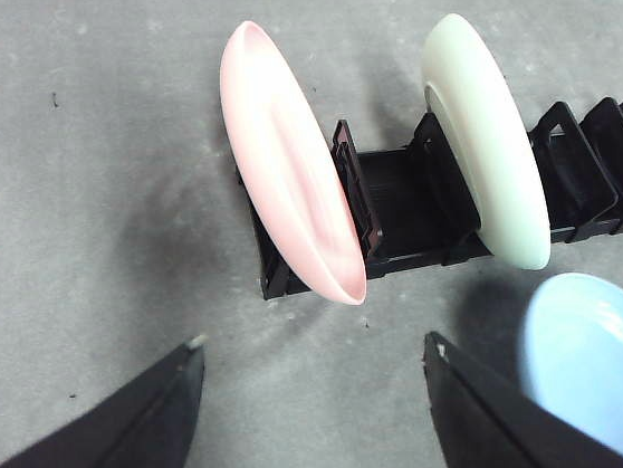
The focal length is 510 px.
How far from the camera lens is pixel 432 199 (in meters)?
0.452

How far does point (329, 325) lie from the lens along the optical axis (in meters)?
0.402

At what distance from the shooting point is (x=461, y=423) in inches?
3.84

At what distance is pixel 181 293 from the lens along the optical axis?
0.389 metres

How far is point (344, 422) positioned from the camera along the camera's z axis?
37.3cm

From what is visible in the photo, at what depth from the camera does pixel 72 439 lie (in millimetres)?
80

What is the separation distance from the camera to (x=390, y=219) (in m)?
0.448

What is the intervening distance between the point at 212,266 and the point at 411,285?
16.7cm

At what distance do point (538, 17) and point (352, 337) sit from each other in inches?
18.90

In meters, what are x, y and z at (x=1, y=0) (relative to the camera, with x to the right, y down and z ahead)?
(-0.287, -0.217, 0.470)

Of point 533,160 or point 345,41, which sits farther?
point 345,41

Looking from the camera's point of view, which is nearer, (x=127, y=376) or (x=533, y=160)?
(x=533, y=160)

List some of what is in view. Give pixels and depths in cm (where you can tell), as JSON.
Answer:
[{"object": "pink plate", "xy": [290, 173]}, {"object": "rack", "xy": [396, 199], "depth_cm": 45.8}, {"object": "green plate", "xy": [486, 140], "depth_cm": 30.5}, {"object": "blue plate", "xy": [603, 363], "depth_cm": 41.4}]

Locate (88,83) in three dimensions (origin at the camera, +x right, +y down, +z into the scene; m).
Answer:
(-0.197, -0.134, 0.451)

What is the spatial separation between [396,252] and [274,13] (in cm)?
29.4

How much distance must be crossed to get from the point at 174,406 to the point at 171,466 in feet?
0.040

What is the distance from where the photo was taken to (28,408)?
13.23 inches

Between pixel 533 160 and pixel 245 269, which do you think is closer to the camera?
pixel 533 160
